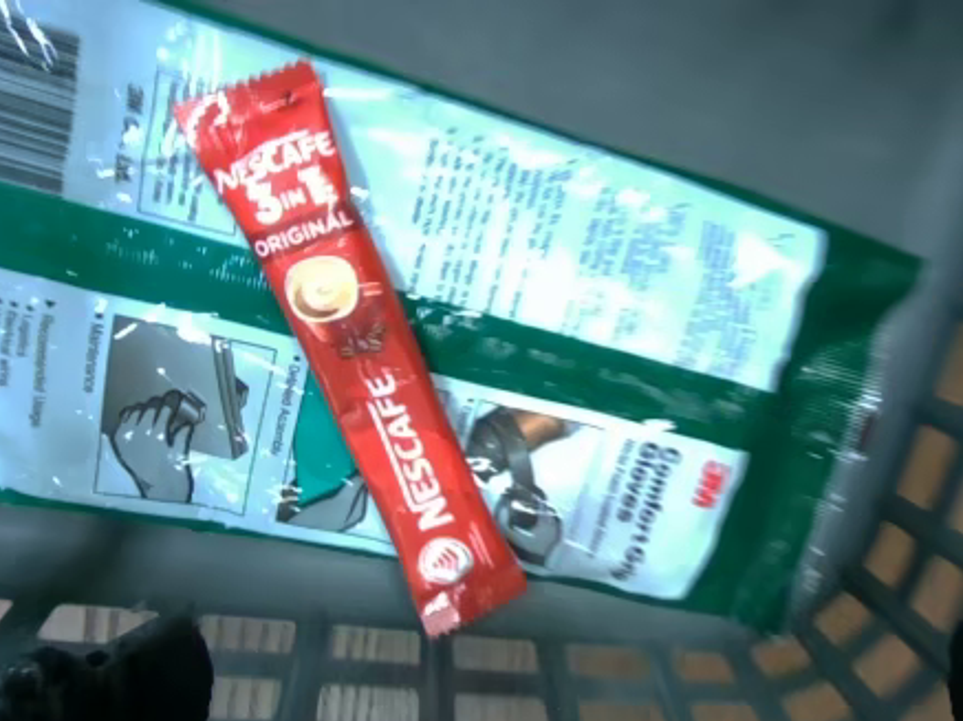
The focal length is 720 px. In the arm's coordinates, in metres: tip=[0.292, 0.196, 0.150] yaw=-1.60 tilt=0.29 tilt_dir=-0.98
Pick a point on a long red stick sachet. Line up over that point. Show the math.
Long red stick sachet: pixel (258, 133)
Spot straight below the gripper: (482, 401)
Offset right in the picture ≈ -0.052 m
Offset up in the picture ≈ 0.071 m
Picture right, in the arm's axes = (cos(yaw), sin(yaw)) = (cos(-1.60), sin(-1.60)) = (-0.029, -1.000)
Picture up, in the arm's axes = (-sin(yaw), cos(yaw)) = (1.000, -0.029)
Move = offset right × picture right + offset up × picture up = -0.052 × (-0.029, -1.000) + 0.071 × (1.000, -0.029) = (0.073, 0.050) m
Goal = tip + move = (0.292, 0.196) + (0.073, 0.050) = (0.365, 0.246) m
Distance to move = √(0.073² + 0.050²) = 0.088 m
Lined up already (within 0.02 m)? 0.088 ≥ 0.02, so no
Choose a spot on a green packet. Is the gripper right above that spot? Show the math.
Green packet: pixel (646, 311)
Spot straight below the gripper: (482, 401)
Offset right in the picture ≈ 0.047 m
Offset up in the picture ≈ 0.024 m
Picture right, in the arm's axes = (cos(yaw), sin(yaw)) = (cos(-1.60), sin(-1.60)) = (-0.029, -1.000)
Picture up, in the arm's axes = (-sin(yaw), cos(yaw)) = (1.000, -0.029)
Move = offset right × picture right + offset up × picture up = 0.047 × (-0.029, -1.000) + 0.024 × (1.000, -0.029) = (0.023, -0.048) m
Goal = tip + move = (0.292, 0.196) + (0.023, -0.048) = (0.315, 0.148) m
Distance to move = √(0.023² + (-0.048)²) = 0.053 m
Lined up (within 0.02 m)? 0.053 ≥ 0.02, so no
